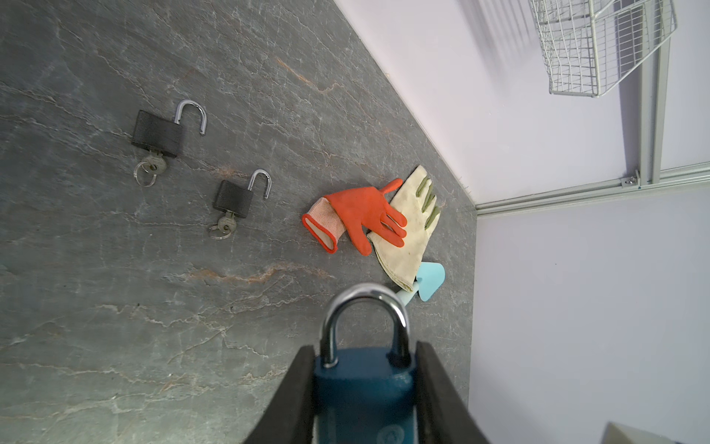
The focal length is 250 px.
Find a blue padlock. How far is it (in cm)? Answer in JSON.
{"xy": [363, 389], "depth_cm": 7.7}
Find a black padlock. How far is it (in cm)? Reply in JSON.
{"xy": [233, 201], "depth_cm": 25.6}
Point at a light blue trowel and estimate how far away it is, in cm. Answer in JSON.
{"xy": [430, 275], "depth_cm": 51.2}
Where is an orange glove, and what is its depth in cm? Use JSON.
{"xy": [361, 205], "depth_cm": 36.9}
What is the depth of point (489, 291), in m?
0.718
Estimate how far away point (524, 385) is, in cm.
57.6
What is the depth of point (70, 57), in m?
0.194
